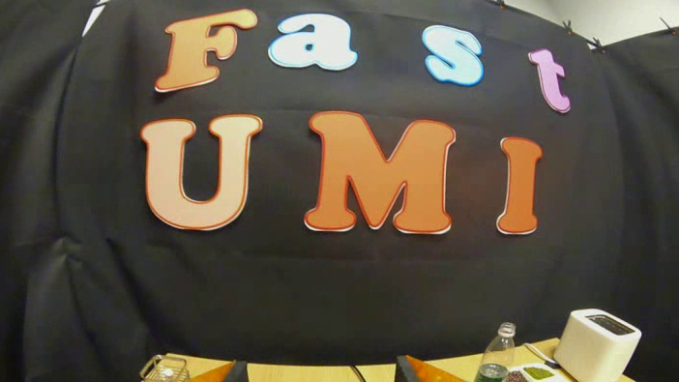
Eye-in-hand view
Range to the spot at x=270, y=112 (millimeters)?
It's roughly 677 mm from the lens.
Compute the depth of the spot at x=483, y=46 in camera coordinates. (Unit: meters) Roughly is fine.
0.76 m, roughly.
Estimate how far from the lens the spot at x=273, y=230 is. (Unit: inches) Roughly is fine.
Estimated at 26 in.
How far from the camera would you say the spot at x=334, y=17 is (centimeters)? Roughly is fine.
Depth: 73 cm.
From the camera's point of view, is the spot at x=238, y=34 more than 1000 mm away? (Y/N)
N
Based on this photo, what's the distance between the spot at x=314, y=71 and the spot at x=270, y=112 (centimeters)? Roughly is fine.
roughly 16 cm
